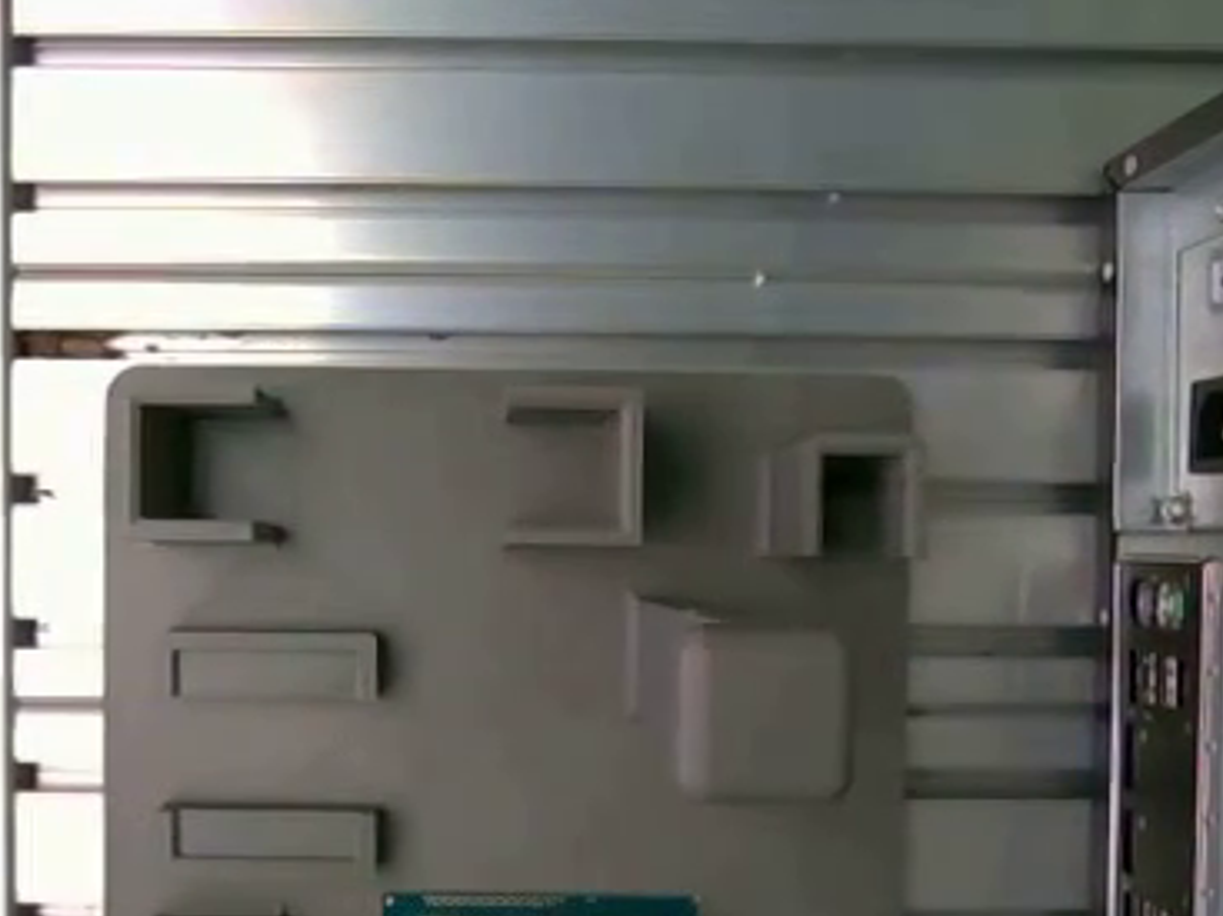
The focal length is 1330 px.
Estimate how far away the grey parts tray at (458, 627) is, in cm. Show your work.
Actual size ≈ 21.6 cm
Edge pixels: (108, 746), (901, 746)
Size in the image = 901 - 108 = 793 px
Depth = focal length · actual size / size in the image = 1330 · 21.6 / 793 = 36.2 cm
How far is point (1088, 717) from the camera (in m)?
0.365
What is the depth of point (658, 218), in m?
0.361
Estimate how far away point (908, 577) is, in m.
0.359
